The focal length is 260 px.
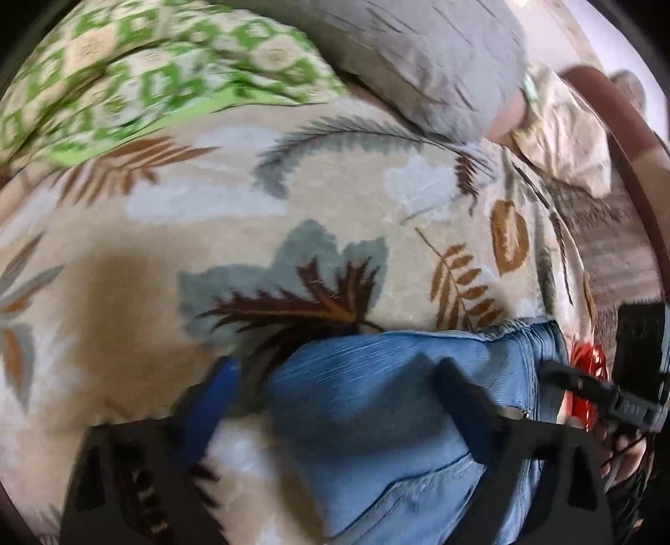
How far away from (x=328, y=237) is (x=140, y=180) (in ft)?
0.505

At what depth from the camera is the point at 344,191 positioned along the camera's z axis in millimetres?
206

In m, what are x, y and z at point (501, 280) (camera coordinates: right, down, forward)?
(0.202, -0.010, 0.264)

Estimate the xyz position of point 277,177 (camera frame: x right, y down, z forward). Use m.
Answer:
(-0.044, -0.086, 0.186)

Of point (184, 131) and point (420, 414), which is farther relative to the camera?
point (184, 131)

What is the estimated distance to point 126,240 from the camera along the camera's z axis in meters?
0.126

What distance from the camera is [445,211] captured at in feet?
0.823

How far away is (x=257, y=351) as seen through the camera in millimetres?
142

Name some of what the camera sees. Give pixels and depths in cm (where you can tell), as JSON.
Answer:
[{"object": "grey quilted pillow", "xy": [431, 55]}, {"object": "cream leaf-print blanket", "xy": [335, 201], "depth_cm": 19.8}, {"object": "folded blue denim pants", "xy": [398, 419], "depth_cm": 9.4}]

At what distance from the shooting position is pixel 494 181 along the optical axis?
33.1 centimetres

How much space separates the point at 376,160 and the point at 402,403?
225mm

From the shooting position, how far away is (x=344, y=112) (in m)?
0.248

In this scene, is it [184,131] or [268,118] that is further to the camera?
[268,118]

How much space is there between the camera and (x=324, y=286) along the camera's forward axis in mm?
172

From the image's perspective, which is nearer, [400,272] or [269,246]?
[269,246]

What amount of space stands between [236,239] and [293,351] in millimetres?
80

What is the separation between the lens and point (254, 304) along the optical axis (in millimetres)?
150

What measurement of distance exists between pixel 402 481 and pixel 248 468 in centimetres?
8.6
